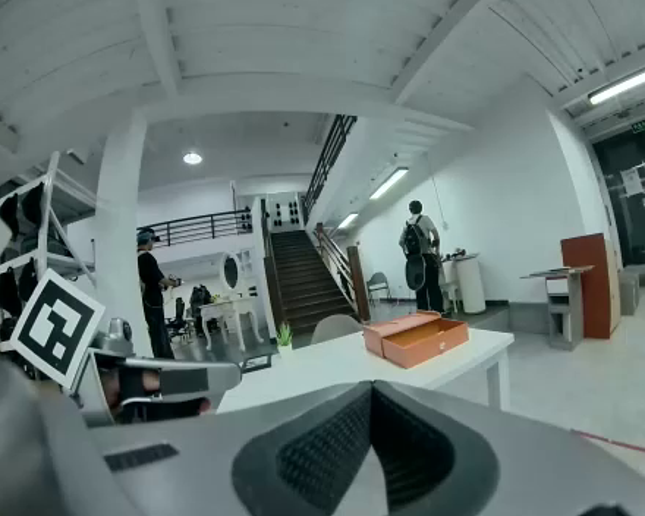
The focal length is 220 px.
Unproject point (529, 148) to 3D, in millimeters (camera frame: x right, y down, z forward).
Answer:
(2243, -1317, 1679)

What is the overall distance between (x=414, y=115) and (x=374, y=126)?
50.8 cm

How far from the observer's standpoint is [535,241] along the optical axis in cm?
175.8

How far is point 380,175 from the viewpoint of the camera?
165.16 inches

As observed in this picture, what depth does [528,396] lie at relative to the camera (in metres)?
0.933

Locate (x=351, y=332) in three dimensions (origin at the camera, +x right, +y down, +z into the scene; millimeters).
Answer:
(185, 509, 1460)

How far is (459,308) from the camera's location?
8.999 feet

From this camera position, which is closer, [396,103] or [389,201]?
[396,103]

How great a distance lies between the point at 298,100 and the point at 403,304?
4137 mm

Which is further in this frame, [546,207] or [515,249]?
[515,249]

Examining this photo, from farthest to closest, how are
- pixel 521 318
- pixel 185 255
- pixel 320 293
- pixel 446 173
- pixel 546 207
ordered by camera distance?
pixel 185 255 → pixel 320 293 → pixel 446 173 → pixel 521 318 → pixel 546 207

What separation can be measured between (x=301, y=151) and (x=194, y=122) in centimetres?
365.2

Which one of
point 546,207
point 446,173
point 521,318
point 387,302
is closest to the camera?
point 546,207

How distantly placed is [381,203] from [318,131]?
3.881 meters

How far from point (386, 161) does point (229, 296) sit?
360.8 cm

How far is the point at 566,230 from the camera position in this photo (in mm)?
1398

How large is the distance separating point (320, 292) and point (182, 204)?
243.37 inches

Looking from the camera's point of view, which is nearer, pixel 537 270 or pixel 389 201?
pixel 537 270

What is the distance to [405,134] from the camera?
291.1 centimetres

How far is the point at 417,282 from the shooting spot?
108.76 inches

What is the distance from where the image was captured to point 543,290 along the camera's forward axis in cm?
168.8

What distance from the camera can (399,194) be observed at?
14.395 feet

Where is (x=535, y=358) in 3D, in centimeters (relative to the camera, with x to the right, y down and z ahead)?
(189.4, 91.7, 129.7)
